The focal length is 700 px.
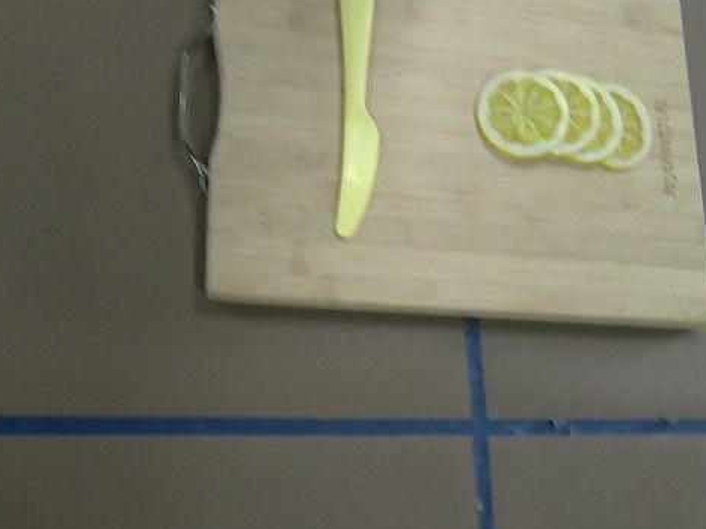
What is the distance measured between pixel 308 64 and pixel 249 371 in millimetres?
194

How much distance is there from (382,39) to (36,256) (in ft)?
0.820

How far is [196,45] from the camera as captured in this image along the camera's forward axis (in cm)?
44.2

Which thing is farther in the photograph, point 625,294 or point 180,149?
point 625,294

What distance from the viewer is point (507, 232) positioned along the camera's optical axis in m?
0.448

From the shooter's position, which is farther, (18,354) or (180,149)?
(180,149)

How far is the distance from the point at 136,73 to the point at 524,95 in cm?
24.8

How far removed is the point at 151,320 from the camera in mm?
398

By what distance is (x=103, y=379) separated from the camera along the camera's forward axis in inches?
15.13

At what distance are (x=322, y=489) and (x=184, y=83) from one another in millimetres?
258

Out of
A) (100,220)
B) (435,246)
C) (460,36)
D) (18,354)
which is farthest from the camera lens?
(460,36)

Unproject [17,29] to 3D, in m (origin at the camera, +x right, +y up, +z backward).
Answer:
(-0.199, 0.140, -0.418)

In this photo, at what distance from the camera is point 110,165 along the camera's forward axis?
41.3 centimetres

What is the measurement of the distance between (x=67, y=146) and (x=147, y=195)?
0.175 ft

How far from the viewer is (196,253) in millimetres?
413

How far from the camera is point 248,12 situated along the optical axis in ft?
1.447

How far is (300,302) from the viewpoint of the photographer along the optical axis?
408mm

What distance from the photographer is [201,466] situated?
38.6 cm

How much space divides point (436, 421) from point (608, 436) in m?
0.117

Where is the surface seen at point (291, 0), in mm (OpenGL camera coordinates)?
(-39, 167, -449)

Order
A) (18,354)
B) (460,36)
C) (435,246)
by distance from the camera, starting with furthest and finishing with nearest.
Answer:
(460,36), (435,246), (18,354)

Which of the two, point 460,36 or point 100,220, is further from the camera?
point 460,36

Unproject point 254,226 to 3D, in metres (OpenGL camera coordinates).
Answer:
(-0.058, 0.022, -0.409)
